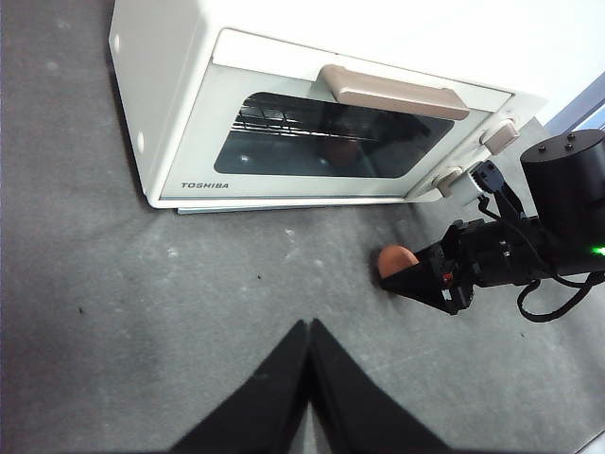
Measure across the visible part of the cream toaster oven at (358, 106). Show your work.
True size: about 40.0 cm
Edge pixels: (123, 106), (541, 106)
Apparent size = 541 - 123 = 418 px
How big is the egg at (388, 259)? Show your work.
True size: about 3.8 cm
Edge pixels: (377, 265), (410, 250)
Apparent size = sqrt((410 - 377)^2 + (265 - 250)^2) = 36 px
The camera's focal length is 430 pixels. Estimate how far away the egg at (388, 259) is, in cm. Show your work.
Distance = focal length * true size / apparent size = 430 * 3.8 / 36 = 45.4 cm
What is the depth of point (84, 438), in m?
0.267
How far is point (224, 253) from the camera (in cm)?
39.4
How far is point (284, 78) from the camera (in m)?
0.281
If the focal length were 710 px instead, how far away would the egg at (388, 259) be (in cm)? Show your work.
Distance = focal length * true size / apparent size = 710 * 3.8 / 36 = 74.9 cm
